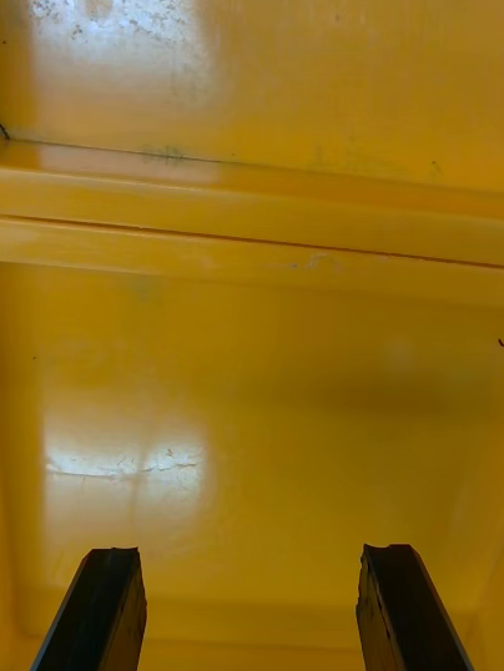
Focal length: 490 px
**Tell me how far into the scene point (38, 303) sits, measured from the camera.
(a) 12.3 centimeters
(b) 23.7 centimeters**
(b)

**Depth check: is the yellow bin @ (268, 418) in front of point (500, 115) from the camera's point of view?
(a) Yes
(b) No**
(b)

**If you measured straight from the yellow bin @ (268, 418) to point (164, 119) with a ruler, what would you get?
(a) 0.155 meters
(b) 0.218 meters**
(a)

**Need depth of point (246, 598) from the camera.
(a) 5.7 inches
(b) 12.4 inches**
(b)

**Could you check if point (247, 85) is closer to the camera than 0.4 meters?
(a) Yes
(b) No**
(a)

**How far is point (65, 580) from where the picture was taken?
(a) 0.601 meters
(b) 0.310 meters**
(b)

